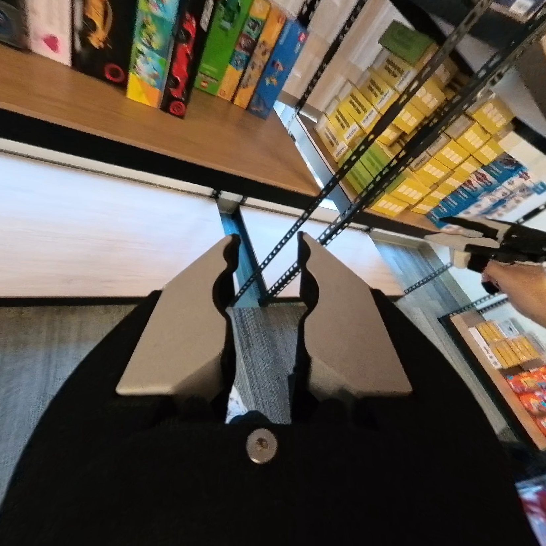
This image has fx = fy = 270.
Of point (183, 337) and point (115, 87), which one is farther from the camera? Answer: point (115, 87)
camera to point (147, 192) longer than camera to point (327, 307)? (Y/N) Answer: Y
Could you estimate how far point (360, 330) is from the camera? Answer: 80 millimeters
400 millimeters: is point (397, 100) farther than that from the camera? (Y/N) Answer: Y
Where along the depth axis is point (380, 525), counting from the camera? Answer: 43 millimeters
